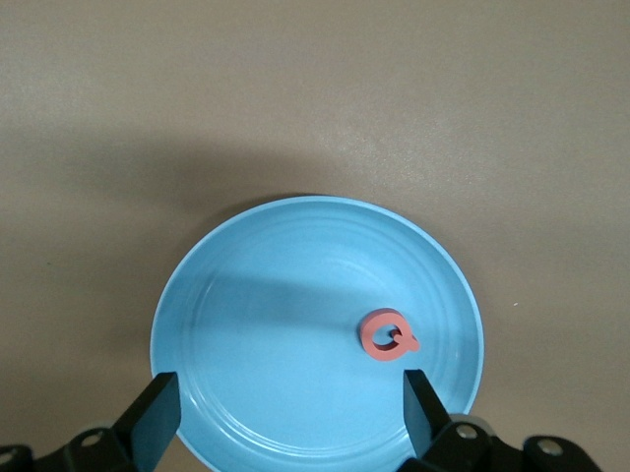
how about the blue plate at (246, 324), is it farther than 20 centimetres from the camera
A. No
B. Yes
B
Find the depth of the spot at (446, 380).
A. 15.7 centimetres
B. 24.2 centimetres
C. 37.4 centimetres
B
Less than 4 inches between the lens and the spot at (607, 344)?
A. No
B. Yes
A
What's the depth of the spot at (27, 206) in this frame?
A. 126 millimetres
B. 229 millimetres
B
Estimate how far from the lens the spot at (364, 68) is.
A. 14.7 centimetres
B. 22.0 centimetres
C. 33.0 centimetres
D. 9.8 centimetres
B
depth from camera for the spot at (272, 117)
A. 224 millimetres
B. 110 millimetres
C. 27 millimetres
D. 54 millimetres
A
